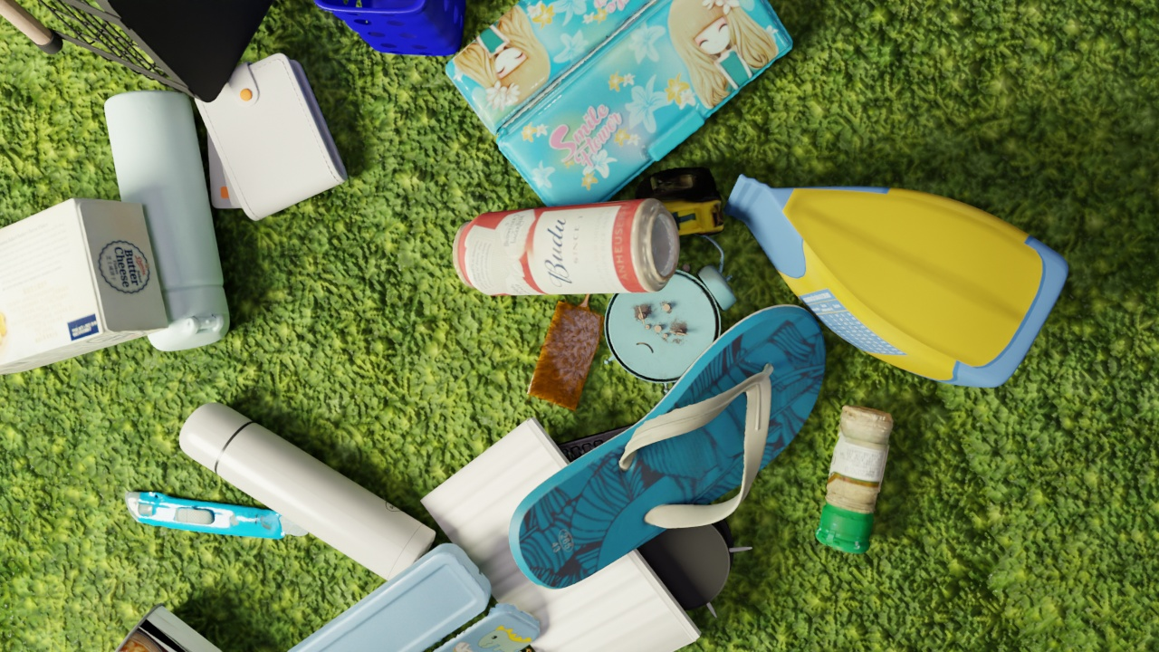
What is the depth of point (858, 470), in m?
0.628
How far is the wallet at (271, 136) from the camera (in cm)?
69.1
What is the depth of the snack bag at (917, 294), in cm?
58.6
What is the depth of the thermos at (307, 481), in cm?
69.0
